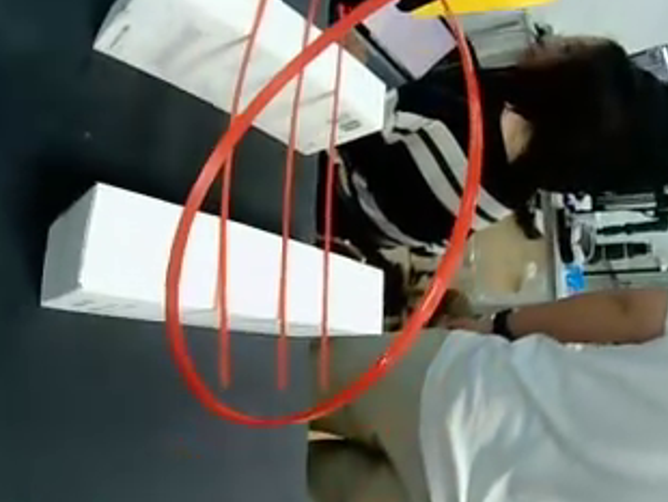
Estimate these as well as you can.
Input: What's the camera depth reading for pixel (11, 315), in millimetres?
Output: Close to 267 millimeters.
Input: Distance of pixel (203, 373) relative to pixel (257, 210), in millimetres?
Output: Estimated: 176 millimeters.
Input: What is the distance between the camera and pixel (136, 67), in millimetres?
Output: Close to 370 millimeters.
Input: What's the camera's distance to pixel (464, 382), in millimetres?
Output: The camera is 524 millimeters from pixel (464, 382).
